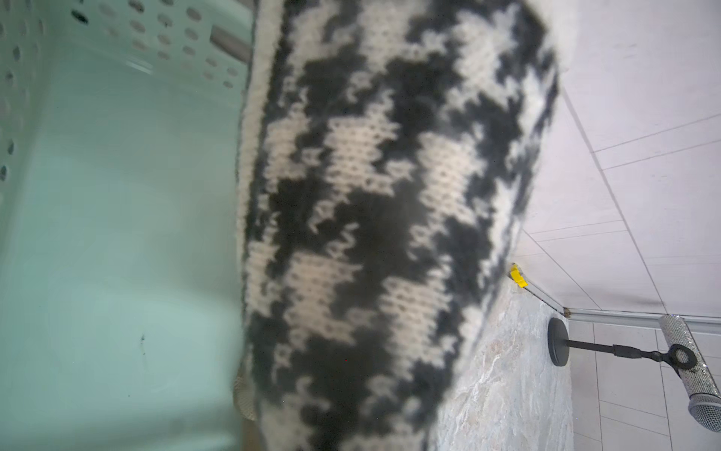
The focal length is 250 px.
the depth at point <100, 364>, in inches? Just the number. 6.5
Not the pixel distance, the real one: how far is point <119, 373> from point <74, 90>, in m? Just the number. 0.182
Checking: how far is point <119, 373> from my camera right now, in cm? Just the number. 16.9
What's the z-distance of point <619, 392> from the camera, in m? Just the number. 0.714
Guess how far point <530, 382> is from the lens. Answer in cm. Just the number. 54.4
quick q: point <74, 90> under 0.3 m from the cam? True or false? True
